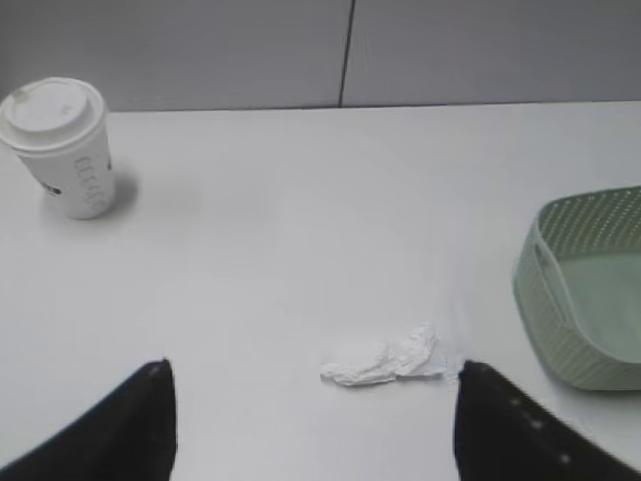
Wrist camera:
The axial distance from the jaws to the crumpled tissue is twelve inches.
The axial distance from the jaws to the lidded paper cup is fourteen inches.
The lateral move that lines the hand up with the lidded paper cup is eight inches left.
